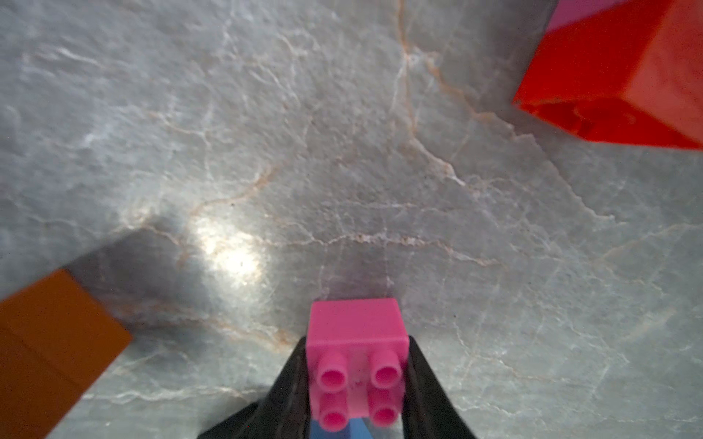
how much distance between gripper fingers and the pink square studded plastic brick at pixel (357, 345)
1: 2 centimetres 2: 1 centimetre
1: 2 centimetres
